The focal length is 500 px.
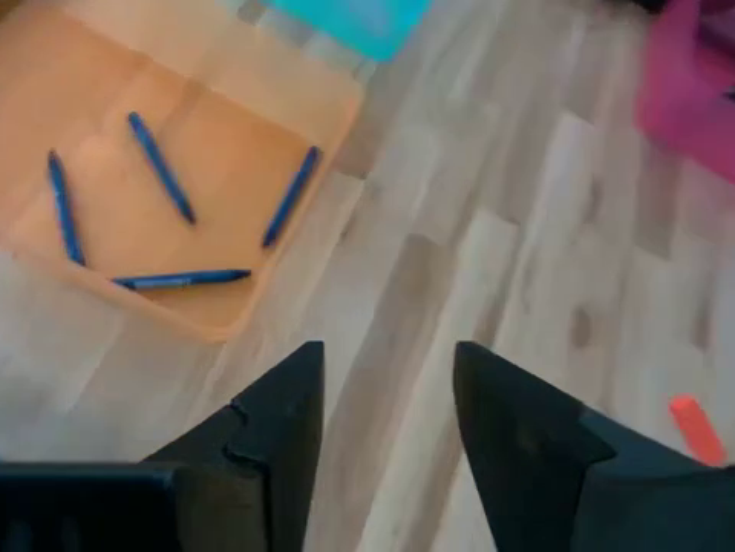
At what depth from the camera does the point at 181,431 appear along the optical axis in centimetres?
27.8

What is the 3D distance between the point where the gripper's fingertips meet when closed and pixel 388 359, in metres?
0.222

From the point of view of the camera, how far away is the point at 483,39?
0.465 m

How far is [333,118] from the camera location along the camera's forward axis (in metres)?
0.382

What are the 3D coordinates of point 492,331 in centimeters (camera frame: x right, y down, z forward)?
(8.9, 4.0, 35.9)

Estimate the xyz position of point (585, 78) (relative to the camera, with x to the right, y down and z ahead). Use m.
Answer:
(0.212, -0.191, 0.488)

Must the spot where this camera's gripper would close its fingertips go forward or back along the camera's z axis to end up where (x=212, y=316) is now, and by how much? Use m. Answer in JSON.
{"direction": "forward", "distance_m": 0.195}

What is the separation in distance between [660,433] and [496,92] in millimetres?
307

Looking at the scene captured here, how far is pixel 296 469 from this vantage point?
7.2cm

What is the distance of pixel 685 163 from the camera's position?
48.5 centimetres

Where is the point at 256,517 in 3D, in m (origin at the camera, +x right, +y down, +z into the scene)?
(-0.012, 0.025, 0.050)

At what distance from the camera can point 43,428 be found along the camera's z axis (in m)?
0.258

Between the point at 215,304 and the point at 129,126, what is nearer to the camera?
the point at 215,304

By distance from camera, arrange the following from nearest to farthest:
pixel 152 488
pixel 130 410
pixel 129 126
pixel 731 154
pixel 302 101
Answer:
pixel 152 488 → pixel 130 410 → pixel 129 126 → pixel 302 101 → pixel 731 154

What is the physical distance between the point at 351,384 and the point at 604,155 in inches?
12.60

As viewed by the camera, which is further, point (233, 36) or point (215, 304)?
point (233, 36)

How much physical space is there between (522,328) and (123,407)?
0.271 m

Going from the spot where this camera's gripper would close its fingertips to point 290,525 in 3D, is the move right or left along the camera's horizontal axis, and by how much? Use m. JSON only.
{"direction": "left", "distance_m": 0.018}

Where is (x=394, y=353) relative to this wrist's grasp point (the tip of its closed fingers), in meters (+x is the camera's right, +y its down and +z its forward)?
(0.011, 0.032, 0.222)

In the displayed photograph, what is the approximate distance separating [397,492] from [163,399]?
150 millimetres

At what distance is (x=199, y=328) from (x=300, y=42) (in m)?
0.247

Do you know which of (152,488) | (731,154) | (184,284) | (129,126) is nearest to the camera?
(152,488)

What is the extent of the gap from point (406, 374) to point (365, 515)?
0.294 ft

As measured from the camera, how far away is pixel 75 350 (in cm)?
27.6

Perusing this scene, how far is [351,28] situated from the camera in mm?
400

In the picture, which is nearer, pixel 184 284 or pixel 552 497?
pixel 552 497

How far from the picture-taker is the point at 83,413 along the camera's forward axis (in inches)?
10.48
